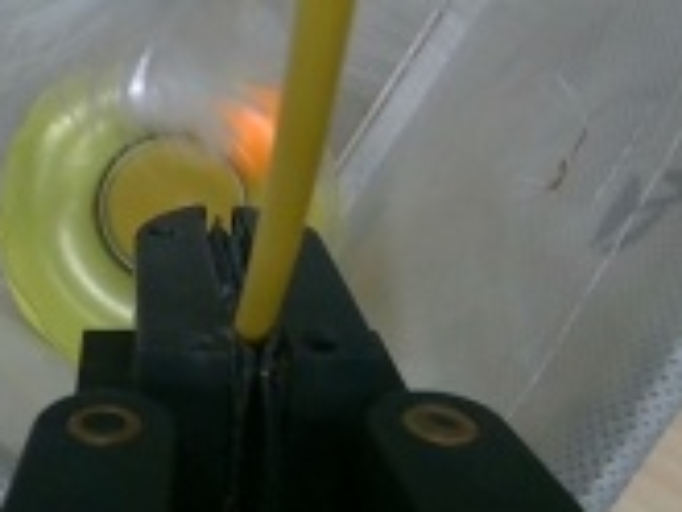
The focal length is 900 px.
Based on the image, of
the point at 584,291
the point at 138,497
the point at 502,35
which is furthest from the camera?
the point at 502,35

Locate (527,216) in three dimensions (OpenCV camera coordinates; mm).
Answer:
(31, -7, 166)

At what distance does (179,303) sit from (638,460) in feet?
0.17

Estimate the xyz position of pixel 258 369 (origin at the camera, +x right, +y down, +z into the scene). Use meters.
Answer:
(-0.008, 0.011, 0.088)

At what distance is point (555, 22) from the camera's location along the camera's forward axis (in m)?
0.22

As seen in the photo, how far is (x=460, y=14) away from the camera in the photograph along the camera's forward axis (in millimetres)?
297

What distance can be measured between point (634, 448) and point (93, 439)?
0.06m

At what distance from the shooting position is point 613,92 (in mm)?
163

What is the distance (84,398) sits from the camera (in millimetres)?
77

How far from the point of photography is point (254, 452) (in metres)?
0.09

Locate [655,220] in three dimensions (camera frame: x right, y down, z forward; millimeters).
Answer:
(39, -5, 127)

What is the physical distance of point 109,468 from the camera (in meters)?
0.07

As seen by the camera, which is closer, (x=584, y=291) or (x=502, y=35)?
(x=584, y=291)

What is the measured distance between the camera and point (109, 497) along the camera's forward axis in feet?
0.21

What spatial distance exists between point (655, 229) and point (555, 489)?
0.06 metres

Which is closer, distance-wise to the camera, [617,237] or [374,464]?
[374,464]

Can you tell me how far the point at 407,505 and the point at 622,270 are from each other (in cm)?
6.9

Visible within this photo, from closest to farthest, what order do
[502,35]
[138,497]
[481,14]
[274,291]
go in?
[138,497] → [274,291] → [502,35] → [481,14]

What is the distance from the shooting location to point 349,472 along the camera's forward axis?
84 millimetres

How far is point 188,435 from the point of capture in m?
0.08

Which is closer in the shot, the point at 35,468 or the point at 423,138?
the point at 35,468

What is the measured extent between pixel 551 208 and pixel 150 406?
9.9cm

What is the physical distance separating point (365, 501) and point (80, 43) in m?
0.23
